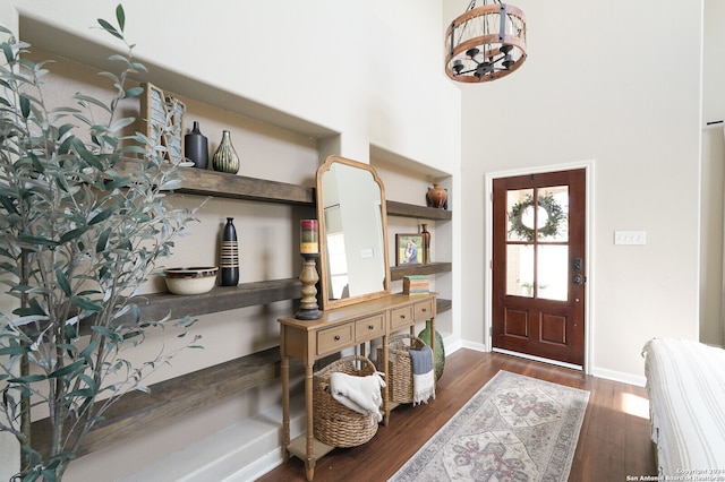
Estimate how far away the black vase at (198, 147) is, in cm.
169.5
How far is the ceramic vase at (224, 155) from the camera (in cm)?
178.2
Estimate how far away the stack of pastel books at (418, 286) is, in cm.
281.2
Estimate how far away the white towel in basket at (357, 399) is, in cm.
187.8
